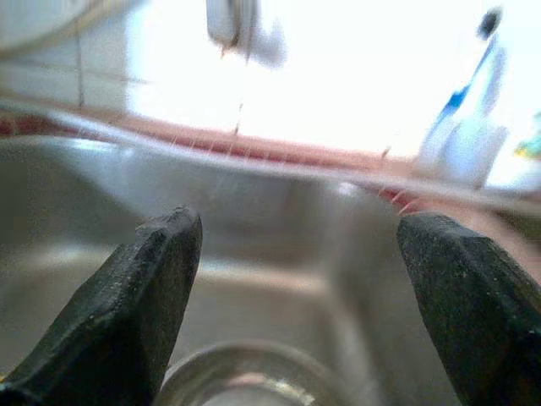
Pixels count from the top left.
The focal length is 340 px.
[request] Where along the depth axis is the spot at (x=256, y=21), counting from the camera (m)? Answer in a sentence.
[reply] Along the camera's viewing axis, the spot at (x=256, y=21) is 0.382 meters out.
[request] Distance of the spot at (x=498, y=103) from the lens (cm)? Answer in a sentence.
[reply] The spot at (x=498, y=103) lies at roughly 37.8 centimeters from the camera.
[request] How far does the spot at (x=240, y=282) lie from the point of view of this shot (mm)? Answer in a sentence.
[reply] From where the picture was taken, the spot at (x=240, y=282) is about 403 millimeters away.
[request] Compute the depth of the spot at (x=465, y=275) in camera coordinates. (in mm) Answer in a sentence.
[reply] From where the picture was taken, the spot at (x=465, y=275) is about 70 millimeters away.
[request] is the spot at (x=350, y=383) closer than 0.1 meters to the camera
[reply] nope
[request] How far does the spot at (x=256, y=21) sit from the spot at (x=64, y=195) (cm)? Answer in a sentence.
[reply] Going straight from the spot at (x=64, y=195) to the spot at (x=256, y=21) covers 28.3 centimeters.
